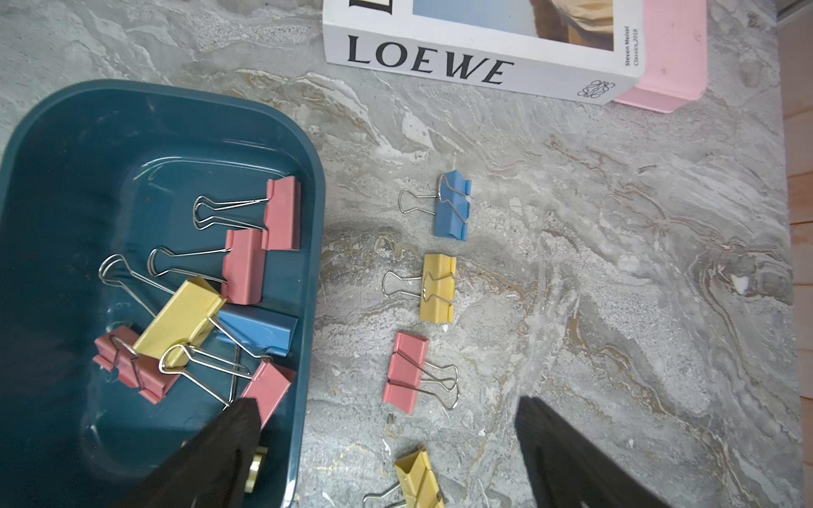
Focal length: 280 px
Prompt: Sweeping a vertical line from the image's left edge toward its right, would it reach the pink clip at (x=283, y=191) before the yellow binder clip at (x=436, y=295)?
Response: yes

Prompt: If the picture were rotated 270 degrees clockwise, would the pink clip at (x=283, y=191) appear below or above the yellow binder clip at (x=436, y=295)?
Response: below

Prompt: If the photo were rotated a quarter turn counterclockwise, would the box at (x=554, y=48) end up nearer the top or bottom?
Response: top

